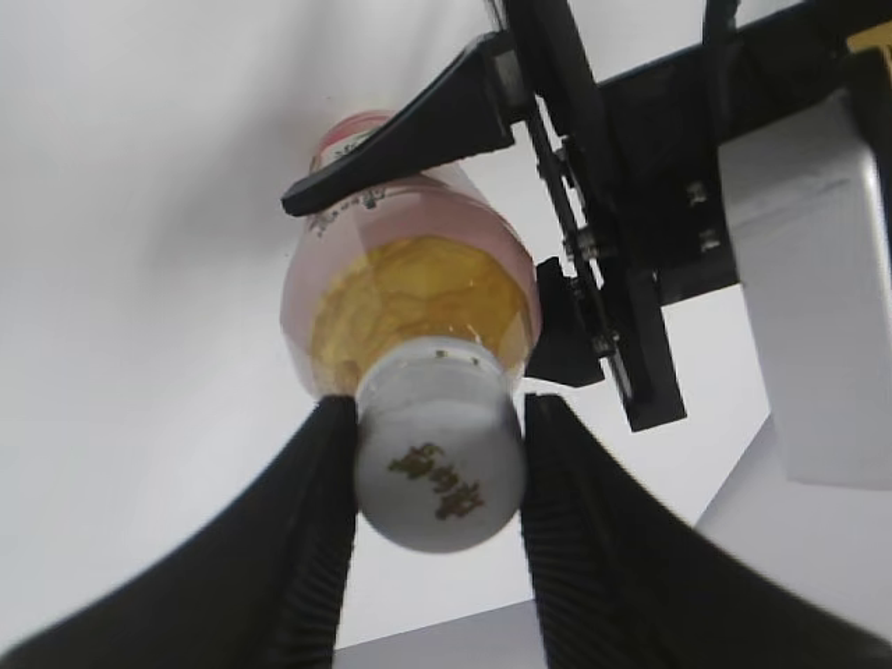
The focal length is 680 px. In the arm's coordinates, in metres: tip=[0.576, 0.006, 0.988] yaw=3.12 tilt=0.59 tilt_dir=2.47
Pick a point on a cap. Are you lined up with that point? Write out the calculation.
Cap: at (439, 452)
Going straight down, the gripper lands at: (442, 452)
Error right in the picture ≈ -0.005 m
Error up in the picture ≈ 0.013 m
Picture right, in the arm's axes = (cos(yaw), sin(yaw)) = (cos(3.12), sin(3.12)) = (-1.000, 0.022)
Picture up, in the arm's axes = (-sin(yaw), cos(yaw)) = (-0.022, -1.000)
Move = error right · picture right + error up · picture up = -0.005 · (-1.000, 0.022) + 0.013 · (-0.022, -1.000) = (0.005, -0.013) m
Target = tip + move = (0.576, 0.006) + (0.005, -0.013) = (0.581, -0.007) m
Length of the move = √(0.005² + (-0.013)²) = 0.014 m
Lined up (within 0.02 m)? 0.014 < 0.02, so yes
